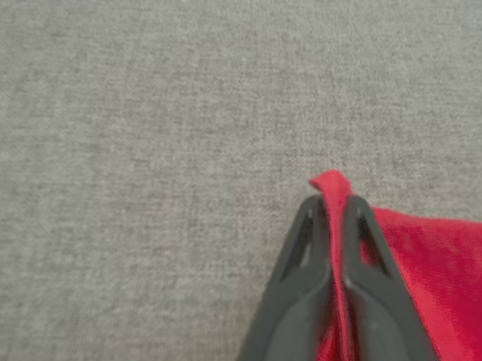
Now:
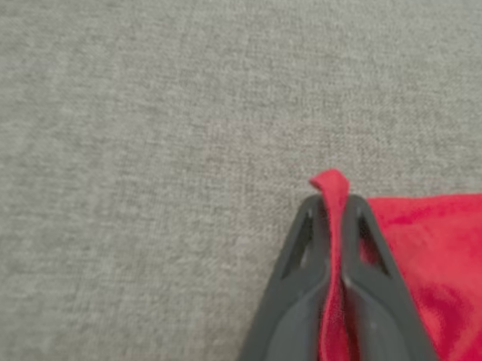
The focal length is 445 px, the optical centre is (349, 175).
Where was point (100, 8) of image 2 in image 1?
[45, 39]
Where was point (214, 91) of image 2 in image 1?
[160, 122]
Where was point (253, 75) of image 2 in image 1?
[202, 100]
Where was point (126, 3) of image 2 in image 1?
[73, 30]
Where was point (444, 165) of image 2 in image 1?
[401, 185]
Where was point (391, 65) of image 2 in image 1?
[350, 77]
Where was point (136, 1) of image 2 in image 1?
[84, 27]
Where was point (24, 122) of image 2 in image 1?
out of view
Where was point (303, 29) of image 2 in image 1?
[257, 45]
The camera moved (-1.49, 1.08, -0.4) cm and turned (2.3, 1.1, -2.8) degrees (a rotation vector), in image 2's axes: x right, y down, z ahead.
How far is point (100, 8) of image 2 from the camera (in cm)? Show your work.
Match in image 1: (45, 39)
Lens distortion: too large to triangulate
Estimated depth ~ 13.0 cm
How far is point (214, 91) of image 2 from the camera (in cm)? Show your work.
Match in image 1: (160, 122)
Lens distortion: small
Corrected for the turn = (160, 122) rotated by (-2.3, -1.1, 2.8) degrees = (153, 130)
Shift in x = 153 - 214 = -61 px
Pixels from centre = 153 - 349 = -196 px
Depth = (focal length * move right - pixels from centre * move ahead) / shift = (445 * (-1.49) - (-196) * (-0.4)) / (-61) = (-663.05 - 78.4) / (-61) = -741.45 / (-61) = 12.2 cm
